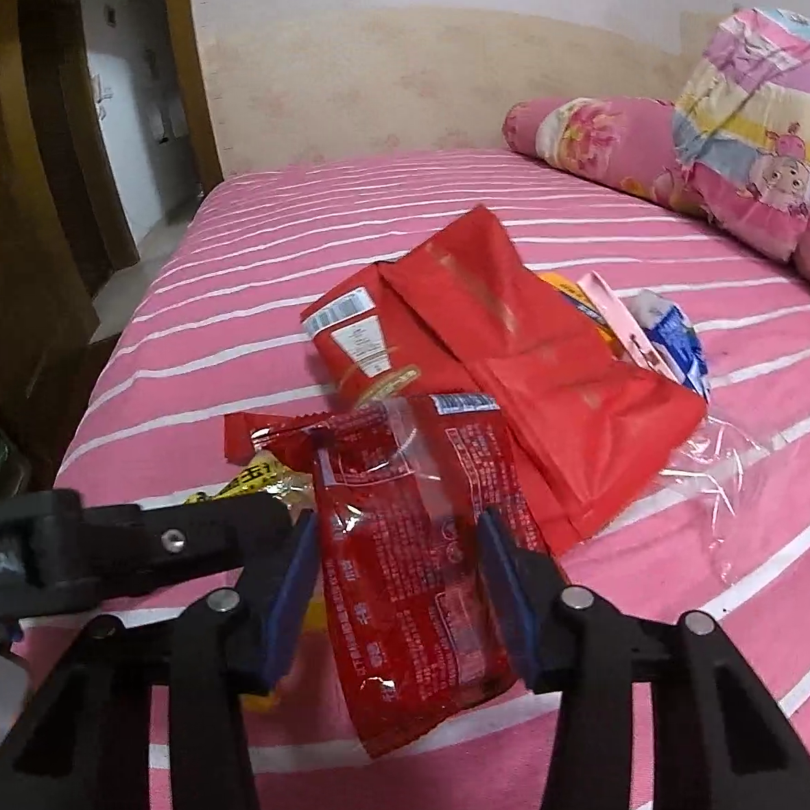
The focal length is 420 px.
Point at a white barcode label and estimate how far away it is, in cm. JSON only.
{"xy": [354, 303], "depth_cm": 24.0}
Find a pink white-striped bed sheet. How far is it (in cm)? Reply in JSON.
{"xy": [239, 260], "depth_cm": 46.1}
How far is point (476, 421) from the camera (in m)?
0.141
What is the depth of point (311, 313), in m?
0.251
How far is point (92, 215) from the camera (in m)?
1.924
